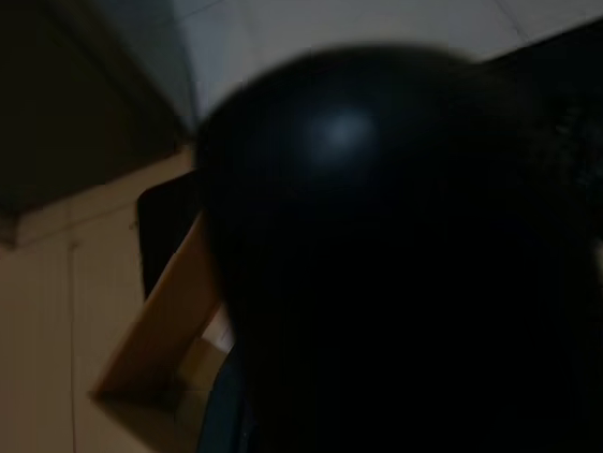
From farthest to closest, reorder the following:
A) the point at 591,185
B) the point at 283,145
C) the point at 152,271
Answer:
the point at 152,271
the point at 591,185
the point at 283,145

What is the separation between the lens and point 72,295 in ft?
2.586

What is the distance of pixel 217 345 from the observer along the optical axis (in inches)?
25.10

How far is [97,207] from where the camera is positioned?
2.760 ft

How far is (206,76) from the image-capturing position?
0.885 m

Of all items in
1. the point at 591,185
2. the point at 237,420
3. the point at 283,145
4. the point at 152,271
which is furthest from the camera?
the point at 152,271

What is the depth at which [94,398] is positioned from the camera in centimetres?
52.1

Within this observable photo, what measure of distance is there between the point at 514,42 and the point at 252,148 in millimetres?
791

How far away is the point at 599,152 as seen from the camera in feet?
1.759

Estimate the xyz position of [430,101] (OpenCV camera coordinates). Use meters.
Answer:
(0.037, -0.036, 0.123)

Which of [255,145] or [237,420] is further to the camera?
[255,145]

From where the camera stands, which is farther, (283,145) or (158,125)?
(158,125)

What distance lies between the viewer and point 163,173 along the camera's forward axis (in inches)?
32.66

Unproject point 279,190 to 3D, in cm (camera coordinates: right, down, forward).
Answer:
(-0.5, -0.8, 9.3)

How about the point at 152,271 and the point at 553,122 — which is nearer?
the point at 553,122

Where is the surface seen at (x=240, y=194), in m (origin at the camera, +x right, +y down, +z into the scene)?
(-0.016, -0.008, 0.114)

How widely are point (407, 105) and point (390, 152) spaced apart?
32 mm

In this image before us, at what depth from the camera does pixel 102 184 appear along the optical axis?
0.860 meters

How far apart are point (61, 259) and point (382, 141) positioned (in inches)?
34.45

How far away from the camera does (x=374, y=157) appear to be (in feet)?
0.286

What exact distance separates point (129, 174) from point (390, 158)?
2.780ft

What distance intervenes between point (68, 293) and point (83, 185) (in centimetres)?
21.5

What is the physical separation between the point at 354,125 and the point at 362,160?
10 millimetres
